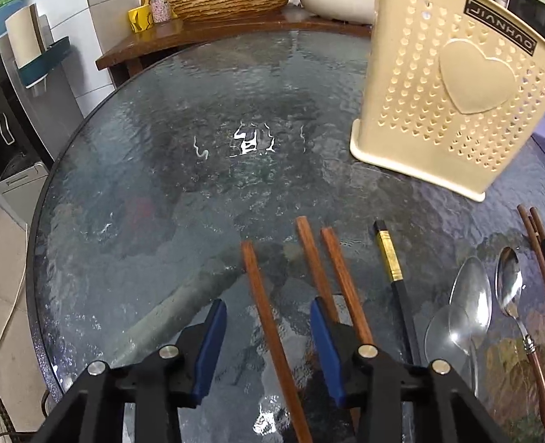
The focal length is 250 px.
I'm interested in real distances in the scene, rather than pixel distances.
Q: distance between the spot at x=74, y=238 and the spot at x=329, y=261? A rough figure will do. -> Just about 8 in.
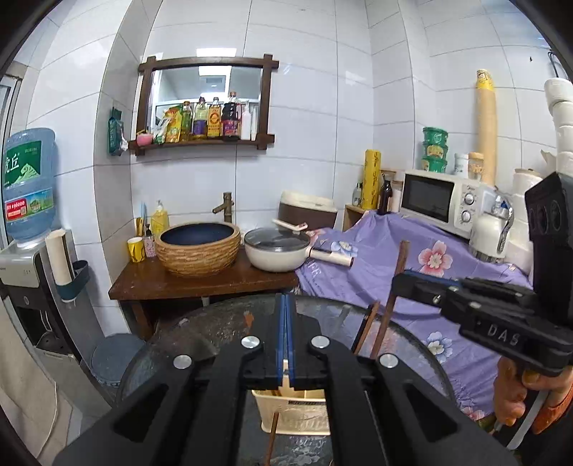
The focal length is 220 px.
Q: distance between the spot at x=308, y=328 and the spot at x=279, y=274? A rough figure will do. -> Just about 32 in.
